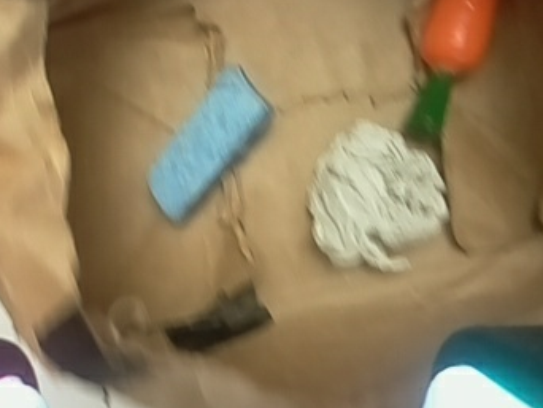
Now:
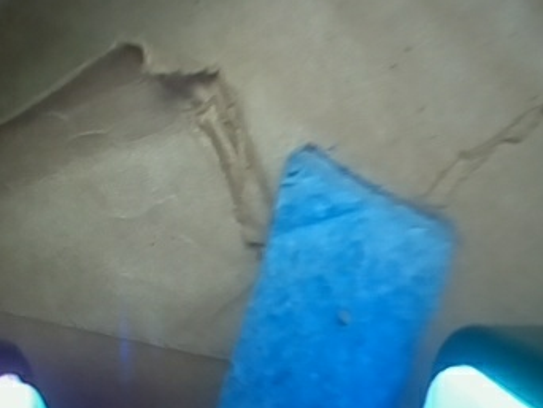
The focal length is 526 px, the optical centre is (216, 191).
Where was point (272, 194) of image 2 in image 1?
[220, 78]
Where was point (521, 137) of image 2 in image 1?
[329, 100]
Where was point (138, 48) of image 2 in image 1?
[193, 7]
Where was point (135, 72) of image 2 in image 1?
[189, 16]
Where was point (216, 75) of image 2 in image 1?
[219, 29]
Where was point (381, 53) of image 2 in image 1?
[288, 45]
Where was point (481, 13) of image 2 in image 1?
[336, 46]
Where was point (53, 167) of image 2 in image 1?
[144, 38]
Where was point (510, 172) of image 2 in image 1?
[318, 111]
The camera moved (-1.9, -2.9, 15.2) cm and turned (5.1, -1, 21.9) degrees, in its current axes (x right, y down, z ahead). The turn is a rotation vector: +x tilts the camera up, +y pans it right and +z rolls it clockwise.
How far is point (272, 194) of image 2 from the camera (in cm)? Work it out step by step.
Match in image 1: (220, 78)
Lens distortion: small
Corrected for the turn = (220, 78) rotated by (-5.1, 1, -21.9) degrees = (196, 130)
Parallax in x = 196 - 272 = -76 px
Pixels from centre = 196 - 216 = -20 px
Depth = (focal length · move right - pixels from centre · move ahead) / parallax = (526 · (-1.9) - (-20) · 15.2) / (-76) = (-999.4 - (-304)) / (-76) = -695.4 / (-76) = 9.2 cm
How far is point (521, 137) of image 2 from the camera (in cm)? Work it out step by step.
Match in image 1: (329, 100)
Lens distortion: too large to triangulate
Estimated depth ≈ 10.2 cm
